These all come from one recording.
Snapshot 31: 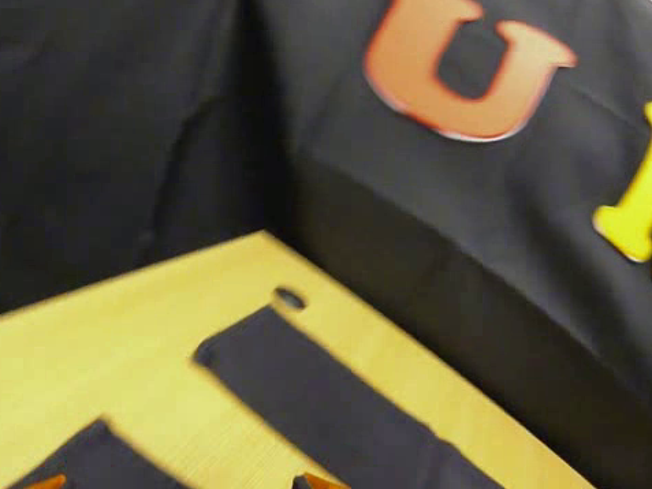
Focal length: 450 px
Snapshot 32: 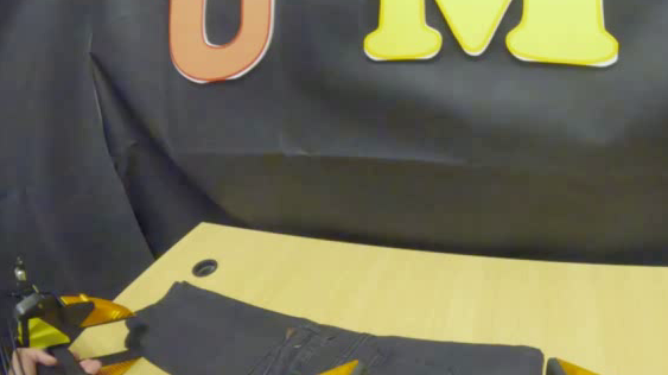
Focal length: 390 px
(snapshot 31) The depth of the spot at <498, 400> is 66 centimeters.
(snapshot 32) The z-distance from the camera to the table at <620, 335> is 37 centimeters.
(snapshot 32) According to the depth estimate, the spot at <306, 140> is 66 centimeters from the camera.
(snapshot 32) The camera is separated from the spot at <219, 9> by 65 centimeters.
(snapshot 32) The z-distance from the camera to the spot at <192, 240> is 85 centimeters.
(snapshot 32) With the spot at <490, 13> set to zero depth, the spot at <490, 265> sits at 14 centimeters.
